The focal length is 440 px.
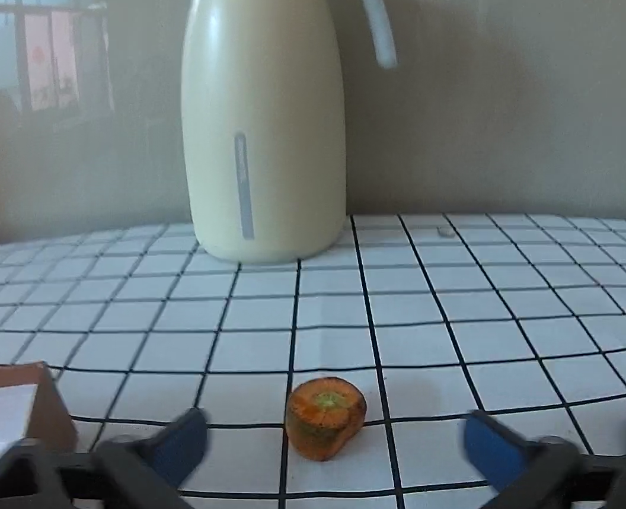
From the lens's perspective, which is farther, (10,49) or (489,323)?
(10,49)

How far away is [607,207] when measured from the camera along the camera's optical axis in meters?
0.433

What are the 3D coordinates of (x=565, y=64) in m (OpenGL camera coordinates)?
(0.255, 0.206, -0.374)

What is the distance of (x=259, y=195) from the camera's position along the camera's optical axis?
0.310 metres

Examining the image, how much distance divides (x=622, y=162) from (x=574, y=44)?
0.147 meters

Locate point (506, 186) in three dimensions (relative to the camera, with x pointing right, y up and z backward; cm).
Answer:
(20.1, 7.6, -43.2)

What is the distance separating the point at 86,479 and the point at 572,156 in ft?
1.624

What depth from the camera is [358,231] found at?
388mm

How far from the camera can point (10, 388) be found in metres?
0.157

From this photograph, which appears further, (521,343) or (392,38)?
(392,38)

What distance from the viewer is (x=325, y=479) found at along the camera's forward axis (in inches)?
6.33

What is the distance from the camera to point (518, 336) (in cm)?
23.9

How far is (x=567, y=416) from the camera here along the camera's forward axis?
0.177 m

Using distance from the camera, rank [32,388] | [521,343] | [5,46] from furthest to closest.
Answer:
[5,46], [521,343], [32,388]

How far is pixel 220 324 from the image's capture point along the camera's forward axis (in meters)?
0.269

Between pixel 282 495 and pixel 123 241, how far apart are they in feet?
1.042

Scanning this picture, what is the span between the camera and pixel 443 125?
1.341 ft

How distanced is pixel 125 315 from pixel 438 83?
340mm

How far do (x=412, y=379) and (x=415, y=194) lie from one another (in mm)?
263

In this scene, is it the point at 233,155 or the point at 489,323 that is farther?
the point at 233,155

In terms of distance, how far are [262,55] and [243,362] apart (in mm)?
199

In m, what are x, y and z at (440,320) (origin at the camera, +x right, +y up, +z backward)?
(0.078, -0.039, -0.260)

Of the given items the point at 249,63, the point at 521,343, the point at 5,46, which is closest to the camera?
the point at 521,343
